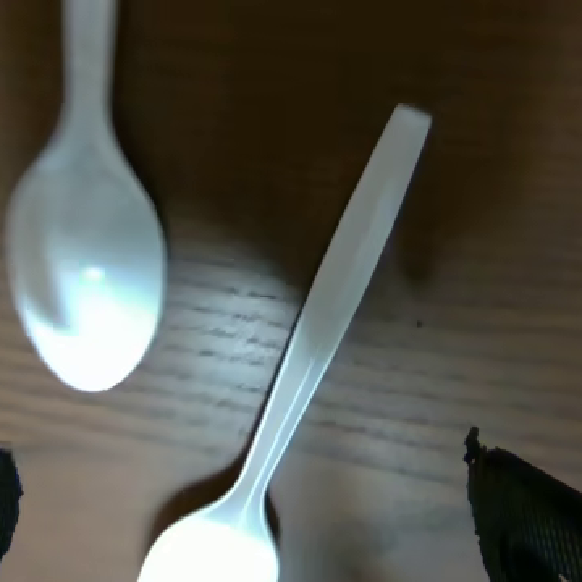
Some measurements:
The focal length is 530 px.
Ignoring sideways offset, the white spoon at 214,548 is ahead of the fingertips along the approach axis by 0.032 metres.
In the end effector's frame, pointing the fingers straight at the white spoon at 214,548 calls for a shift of 0.006 metres left and 0.061 metres down.
